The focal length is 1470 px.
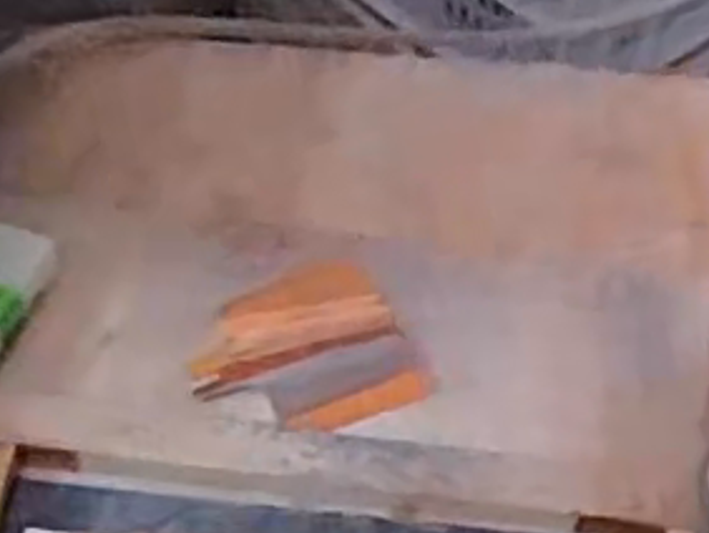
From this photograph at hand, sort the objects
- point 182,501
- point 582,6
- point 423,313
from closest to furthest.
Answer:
1. point 182,501
2. point 423,313
3. point 582,6

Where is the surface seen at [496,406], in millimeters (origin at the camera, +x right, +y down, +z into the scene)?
(57, 56, 591)

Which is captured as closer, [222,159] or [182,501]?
[182,501]

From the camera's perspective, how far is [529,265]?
0.64m

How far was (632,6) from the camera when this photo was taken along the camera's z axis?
3.707 feet

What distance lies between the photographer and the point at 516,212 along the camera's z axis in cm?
68.1

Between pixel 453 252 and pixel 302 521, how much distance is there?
0.16 m

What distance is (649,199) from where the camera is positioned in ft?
2.29

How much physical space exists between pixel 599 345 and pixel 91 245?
0.22m

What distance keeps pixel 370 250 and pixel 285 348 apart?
0.245ft

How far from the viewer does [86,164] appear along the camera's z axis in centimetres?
67.7

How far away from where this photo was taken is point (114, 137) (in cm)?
69.5

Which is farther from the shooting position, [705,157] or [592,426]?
[705,157]

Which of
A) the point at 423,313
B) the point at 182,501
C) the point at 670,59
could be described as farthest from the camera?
the point at 670,59

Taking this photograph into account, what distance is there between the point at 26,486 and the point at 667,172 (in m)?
0.34

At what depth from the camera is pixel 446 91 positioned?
730 mm

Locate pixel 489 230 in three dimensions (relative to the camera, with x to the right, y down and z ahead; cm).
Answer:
(6.1, -1.7, 66.6)

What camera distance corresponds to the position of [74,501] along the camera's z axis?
0.55 m

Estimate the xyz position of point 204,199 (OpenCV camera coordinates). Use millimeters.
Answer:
(-68, -30, 672)

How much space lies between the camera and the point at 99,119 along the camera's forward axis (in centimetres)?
70.0

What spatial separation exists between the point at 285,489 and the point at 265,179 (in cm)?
18.5

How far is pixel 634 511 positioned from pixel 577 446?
0.132 feet
